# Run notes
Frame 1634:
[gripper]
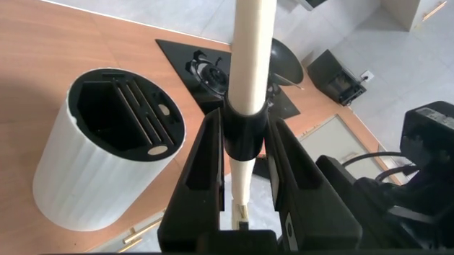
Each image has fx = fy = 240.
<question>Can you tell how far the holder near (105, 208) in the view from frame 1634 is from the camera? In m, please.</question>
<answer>0.26 metres</answer>
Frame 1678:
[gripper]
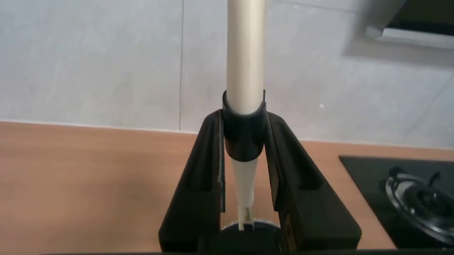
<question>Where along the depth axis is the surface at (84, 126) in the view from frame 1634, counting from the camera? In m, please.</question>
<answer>0.20 metres</answer>
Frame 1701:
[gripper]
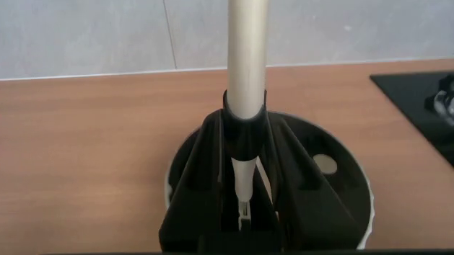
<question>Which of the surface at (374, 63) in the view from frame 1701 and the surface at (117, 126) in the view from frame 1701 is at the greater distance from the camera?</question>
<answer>the surface at (374, 63) in the view from frame 1701</answer>
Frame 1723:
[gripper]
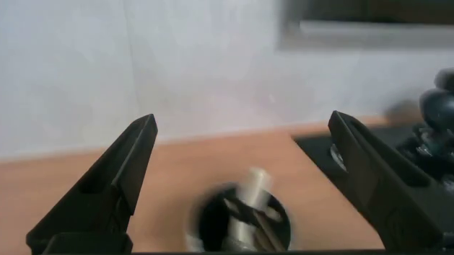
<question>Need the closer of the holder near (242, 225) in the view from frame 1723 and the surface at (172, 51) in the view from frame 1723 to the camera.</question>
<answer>the holder near (242, 225) in the view from frame 1723</answer>
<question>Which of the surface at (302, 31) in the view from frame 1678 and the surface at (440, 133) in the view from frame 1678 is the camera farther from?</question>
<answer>the surface at (440, 133) in the view from frame 1678</answer>
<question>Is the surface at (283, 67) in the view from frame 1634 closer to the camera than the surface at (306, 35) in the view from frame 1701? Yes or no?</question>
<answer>no</answer>
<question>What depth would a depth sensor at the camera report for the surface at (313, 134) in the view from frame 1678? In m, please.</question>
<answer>0.79 metres</answer>
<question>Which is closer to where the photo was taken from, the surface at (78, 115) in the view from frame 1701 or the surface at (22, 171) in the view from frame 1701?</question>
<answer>the surface at (22, 171) in the view from frame 1701</answer>
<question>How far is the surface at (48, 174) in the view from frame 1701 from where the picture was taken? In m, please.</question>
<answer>0.36 metres</answer>
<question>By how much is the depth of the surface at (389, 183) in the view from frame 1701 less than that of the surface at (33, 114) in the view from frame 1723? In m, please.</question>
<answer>0.23 metres</answer>
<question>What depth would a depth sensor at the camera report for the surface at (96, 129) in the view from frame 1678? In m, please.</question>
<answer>0.63 metres</answer>
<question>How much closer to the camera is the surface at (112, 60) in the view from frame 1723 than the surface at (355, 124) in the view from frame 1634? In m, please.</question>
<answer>1.05 metres</answer>
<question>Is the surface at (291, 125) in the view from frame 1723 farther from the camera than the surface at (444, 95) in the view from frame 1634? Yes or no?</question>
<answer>no</answer>
